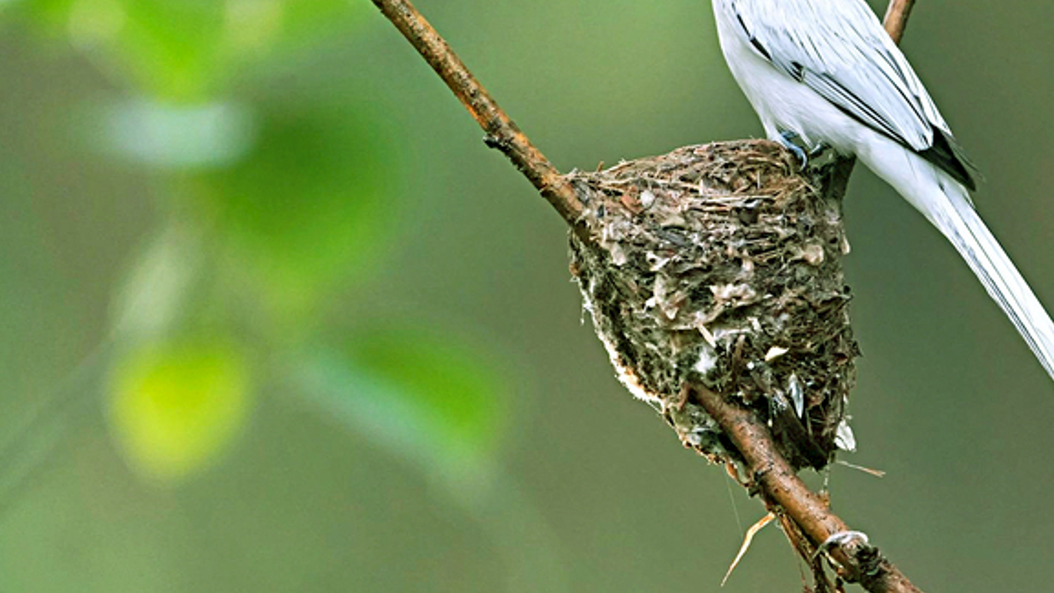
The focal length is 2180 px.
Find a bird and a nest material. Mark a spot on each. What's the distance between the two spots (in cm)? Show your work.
Bird: at (893, 134), depth ≈ 53.5 cm
Nest material: at (721, 290), depth ≈ 50.3 cm
Difference in the image plane ≈ 5.6 cm
Depth difference = 53.5 − 50.3 = 3.2 cm
Straight-line distance = √(difference in the image plane² + depth difference²) = √(5.6² + 3.2²) = 6.4 cm
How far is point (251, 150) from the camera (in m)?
0.423
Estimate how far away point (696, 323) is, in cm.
49.4
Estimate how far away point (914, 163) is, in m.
0.534
